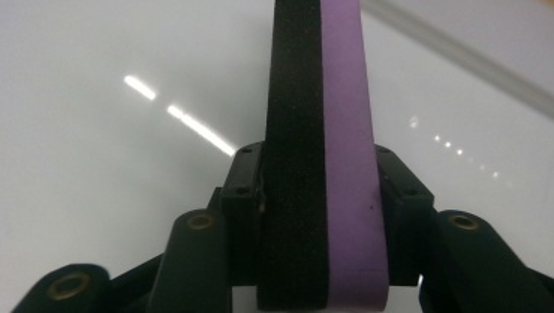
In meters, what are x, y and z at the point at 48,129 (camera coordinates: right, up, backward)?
(-0.091, 0.011, -0.129)

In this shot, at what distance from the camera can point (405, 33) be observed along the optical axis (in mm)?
184

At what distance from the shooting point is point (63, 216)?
11.7 centimetres

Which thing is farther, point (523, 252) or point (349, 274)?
point (523, 252)

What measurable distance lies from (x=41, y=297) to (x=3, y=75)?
127 millimetres

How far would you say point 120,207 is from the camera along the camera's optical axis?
12.2 centimetres

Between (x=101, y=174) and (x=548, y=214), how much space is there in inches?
7.76

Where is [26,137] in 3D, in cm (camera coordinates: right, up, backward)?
(-9.8, 0.8, -12.7)

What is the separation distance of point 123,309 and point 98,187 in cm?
7.4

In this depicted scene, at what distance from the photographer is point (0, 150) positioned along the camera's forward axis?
123 millimetres

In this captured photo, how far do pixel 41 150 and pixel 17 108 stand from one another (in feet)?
0.074

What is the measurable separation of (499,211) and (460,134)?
0.132ft

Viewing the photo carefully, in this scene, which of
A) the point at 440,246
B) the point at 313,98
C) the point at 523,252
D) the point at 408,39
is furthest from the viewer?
the point at 408,39

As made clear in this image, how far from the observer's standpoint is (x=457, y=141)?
0.158 meters

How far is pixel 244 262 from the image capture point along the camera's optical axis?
0.075 m

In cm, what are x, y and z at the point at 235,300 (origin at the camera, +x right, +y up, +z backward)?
(-1.3, -4.6, -10.5)

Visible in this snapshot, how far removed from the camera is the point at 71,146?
0.128 m

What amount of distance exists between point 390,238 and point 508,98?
15.1 cm

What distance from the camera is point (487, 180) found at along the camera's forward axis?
15.2cm

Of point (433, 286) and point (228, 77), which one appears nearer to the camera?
point (433, 286)

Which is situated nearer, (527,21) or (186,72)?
(186,72)

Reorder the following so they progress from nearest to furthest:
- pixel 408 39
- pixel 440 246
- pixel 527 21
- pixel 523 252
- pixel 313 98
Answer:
1. pixel 440 246
2. pixel 313 98
3. pixel 523 252
4. pixel 408 39
5. pixel 527 21

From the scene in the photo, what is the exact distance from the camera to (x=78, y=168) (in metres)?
0.125
